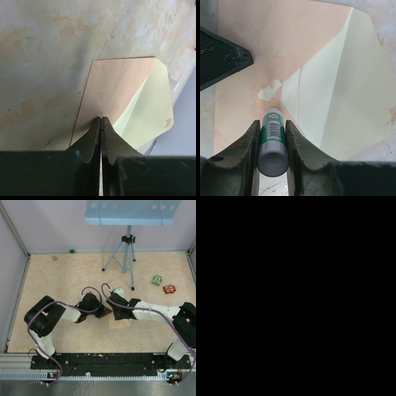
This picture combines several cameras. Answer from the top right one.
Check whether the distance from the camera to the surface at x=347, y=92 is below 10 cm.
No.
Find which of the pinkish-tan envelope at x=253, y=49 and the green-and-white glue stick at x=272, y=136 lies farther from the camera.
The pinkish-tan envelope is further away.
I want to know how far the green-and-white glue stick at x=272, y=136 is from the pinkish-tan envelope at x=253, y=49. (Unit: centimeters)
Roughly 8.4 cm in a straight line.
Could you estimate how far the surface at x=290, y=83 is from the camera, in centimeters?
Looks like 16.9 cm.
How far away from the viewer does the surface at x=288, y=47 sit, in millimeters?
About 159 mm.
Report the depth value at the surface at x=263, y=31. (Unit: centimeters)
15.3 cm.
